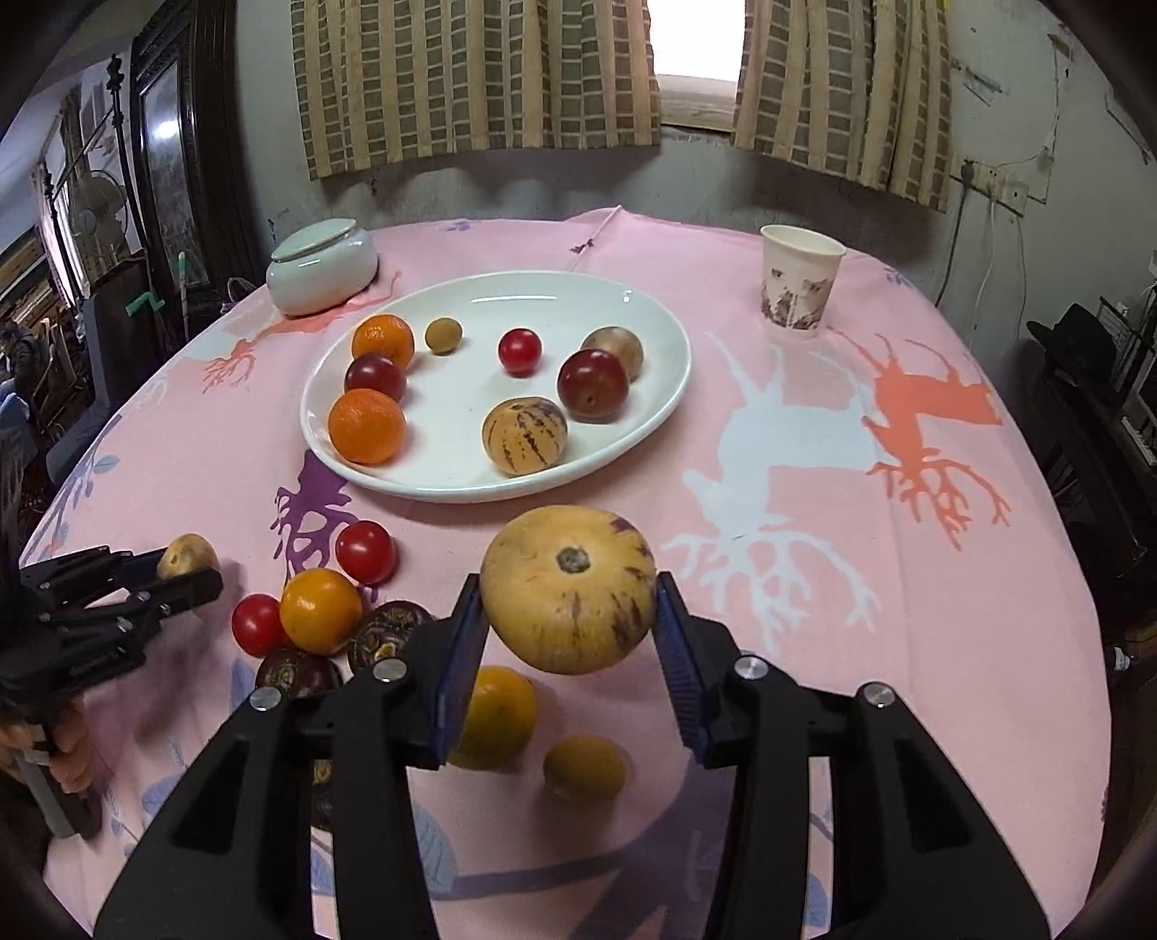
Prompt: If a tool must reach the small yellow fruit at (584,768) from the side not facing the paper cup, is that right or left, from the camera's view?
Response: left

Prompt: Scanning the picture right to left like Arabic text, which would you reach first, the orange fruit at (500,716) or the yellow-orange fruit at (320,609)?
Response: the orange fruit

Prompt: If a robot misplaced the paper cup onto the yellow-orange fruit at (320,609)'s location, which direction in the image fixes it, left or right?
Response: right

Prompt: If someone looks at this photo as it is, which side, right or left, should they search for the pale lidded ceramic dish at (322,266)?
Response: left

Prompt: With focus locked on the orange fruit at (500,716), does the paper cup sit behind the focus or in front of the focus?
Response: behind the focus

